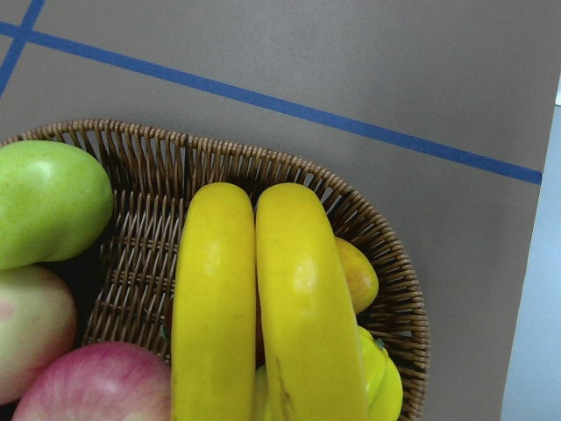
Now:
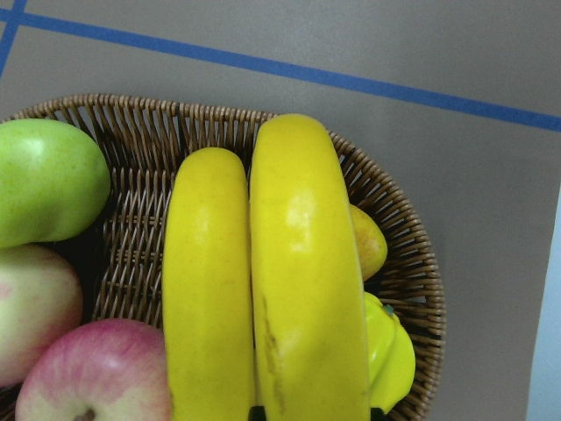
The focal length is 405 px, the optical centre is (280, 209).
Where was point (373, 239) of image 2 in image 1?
[367, 276]
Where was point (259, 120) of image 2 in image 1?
[263, 157]
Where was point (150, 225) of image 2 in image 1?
[148, 248]
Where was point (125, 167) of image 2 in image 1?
[127, 189]
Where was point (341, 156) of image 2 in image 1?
[339, 195]
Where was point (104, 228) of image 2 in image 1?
[101, 248]
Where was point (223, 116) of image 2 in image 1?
[230, 150]
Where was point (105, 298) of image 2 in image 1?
[98, 318]
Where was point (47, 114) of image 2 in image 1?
[55, 135]
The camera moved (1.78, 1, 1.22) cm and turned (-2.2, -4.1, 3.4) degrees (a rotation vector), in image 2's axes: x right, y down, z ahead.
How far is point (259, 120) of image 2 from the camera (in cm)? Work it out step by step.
Match in image 1: (263, 157)
Lens distortion: small
Without the rotation = (263, 157) rotated by (2.2, 4.1, -3.4) degrees = (288, 141)
Parallax in x = 288 − 259 = 29 px
Pixels from centre = 288 − 280 = 8 px
Depth = (focal length × move right − pixels from centre × move ahead) ÷ parallax = (405 × 1.78 − 8 × 1.22) ÷ 29 = (720.9 − 9.76) ÷ 29 = 711.14 ÷ 29 = 24.5 cm
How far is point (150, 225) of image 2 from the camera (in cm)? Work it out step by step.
Match in image 1: (148, 248)
Lens distortion: small
Without the rotation = (148, 248) rotated by (2.2, 4.1, -3.4) degrees = (182, 238)
Parallax in x = 182 − 150 = 32 px
Pixels from centre = 182 − 280 = -98 px
Depth = (focal length × move right − pixels from centre × move ahead) ÷ parallax = (405 × 1.78 − (-98) × 1.22) ÷ 32 = (720.9 − (-119.56)) ÷ 32 = 840.46 ÷ 32 = 26.3 cm
